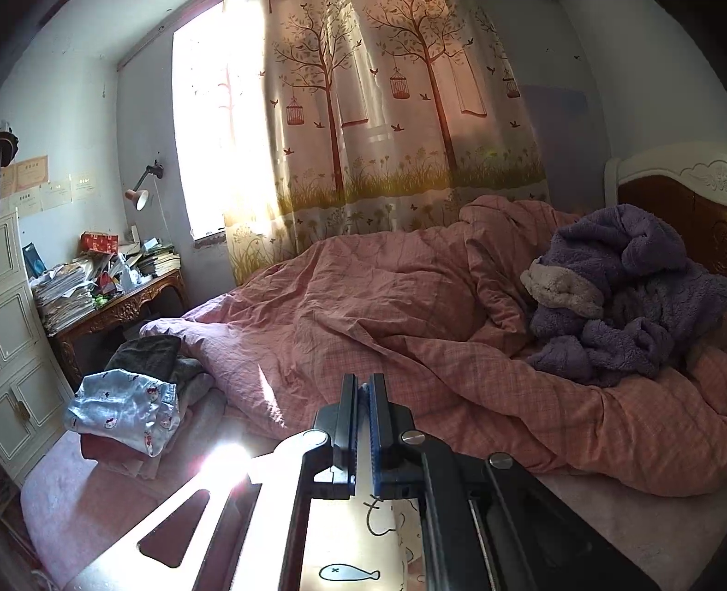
Question: Order pixel x=443, y=238 and pixel x=496, y=367 by distance to the camera: which is closest?
Answer: It's pixel x=496, y=367.

Question: Okay, pixel x=156, y=339 versus pixel x=464, y=441: which one's closer to the camera?
Answer: Going with pixel x=464, y=441.

Question: Need to know how much deeper pixel x=567, y=333 is than pixel x=550, y=420. [centimeters]
Answer: Pixel x=567, y=333 is 12 cm farther back.

